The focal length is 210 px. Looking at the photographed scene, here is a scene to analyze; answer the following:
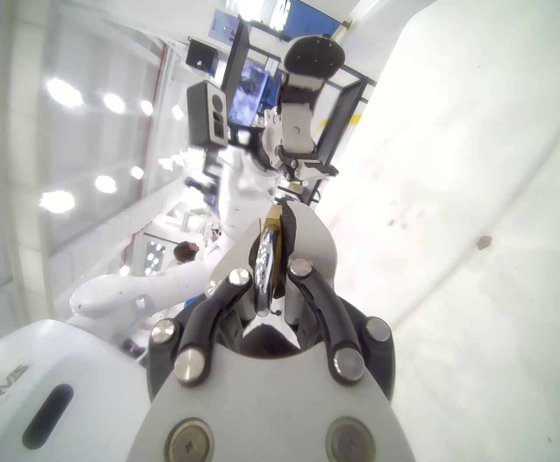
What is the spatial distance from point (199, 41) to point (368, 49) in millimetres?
3129

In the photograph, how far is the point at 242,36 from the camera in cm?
114.4

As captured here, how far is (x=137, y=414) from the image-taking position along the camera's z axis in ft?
0.843

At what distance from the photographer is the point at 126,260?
5384mm

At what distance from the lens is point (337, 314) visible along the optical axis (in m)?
0.071

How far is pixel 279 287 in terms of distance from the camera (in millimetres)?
105

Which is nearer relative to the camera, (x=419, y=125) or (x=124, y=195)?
(x=419, y=125)

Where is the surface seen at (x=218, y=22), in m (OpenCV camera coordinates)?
(-0.995, -3.733, 3.687)

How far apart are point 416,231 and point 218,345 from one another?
0.915 ft

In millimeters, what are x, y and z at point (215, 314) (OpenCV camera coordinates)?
(-20, 32, 74)

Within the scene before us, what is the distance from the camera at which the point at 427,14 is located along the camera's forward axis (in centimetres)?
35.8

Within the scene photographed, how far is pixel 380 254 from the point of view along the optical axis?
0.310 metres

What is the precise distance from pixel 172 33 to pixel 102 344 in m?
5.147

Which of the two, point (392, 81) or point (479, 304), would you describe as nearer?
point (479, 304)

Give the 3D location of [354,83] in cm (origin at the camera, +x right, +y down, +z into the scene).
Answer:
(51.0, -88.6, 128.9)

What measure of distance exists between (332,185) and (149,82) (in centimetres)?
555.0

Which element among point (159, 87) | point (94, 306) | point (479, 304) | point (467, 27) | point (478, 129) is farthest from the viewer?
point (159, 87)

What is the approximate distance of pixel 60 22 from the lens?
2.487 metres

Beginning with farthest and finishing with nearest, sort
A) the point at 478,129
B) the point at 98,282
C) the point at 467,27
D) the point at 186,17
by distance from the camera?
1. the point at 186,17
2. the point at 98,282
3. the point at 467,27
4. the point at 478,129

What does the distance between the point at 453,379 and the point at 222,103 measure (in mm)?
346

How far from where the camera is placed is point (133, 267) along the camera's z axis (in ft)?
18.139

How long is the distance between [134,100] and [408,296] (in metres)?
5.605

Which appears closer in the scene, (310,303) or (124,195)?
(310,303)
